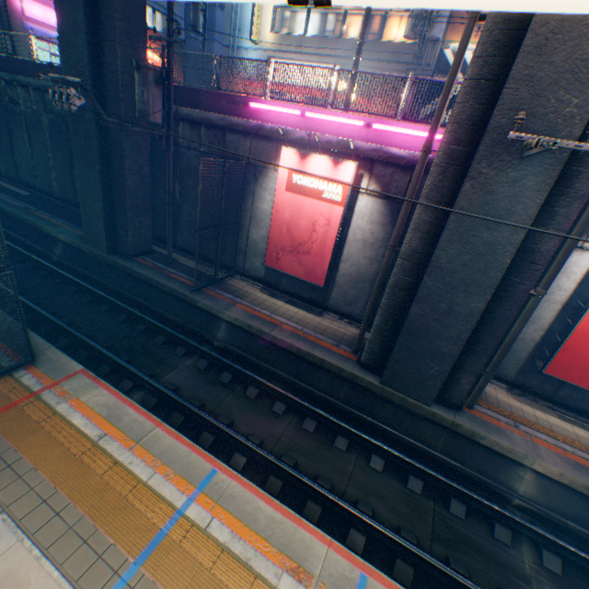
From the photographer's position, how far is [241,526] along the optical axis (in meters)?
4.98

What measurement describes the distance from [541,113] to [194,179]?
11.8 m

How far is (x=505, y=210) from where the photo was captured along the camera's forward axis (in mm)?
6176

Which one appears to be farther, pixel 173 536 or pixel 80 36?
pixel 80 36

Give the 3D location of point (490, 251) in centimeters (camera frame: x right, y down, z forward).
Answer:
(436, -95, 653)

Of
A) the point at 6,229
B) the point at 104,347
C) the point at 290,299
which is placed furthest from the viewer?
the point at 6,229

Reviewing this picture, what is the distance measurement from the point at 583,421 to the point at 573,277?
460 cm

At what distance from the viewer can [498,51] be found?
5.74 metres

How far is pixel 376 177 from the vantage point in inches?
376

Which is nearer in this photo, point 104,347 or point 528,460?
point 528,460

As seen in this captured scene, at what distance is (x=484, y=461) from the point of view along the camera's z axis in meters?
8.02

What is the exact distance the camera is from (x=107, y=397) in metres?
6.70

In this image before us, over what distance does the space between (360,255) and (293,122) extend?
17.5 ft

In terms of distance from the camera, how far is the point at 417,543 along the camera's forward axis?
638 cm

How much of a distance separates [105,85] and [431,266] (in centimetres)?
1254

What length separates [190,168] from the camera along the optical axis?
42.2 feet

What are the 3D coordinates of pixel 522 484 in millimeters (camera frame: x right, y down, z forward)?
(5967, 4978, 7715)

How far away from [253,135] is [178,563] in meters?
12.0

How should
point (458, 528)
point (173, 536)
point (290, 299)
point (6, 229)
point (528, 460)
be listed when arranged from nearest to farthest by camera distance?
point (173, 536), point (458, 528), point (528, 460), point (290, 299), point (6, 229)

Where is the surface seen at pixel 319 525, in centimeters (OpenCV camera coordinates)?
(54, 496, 632)

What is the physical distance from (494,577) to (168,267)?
45.7ft

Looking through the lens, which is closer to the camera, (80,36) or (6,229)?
(80,36)

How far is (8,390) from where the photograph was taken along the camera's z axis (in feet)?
20.9
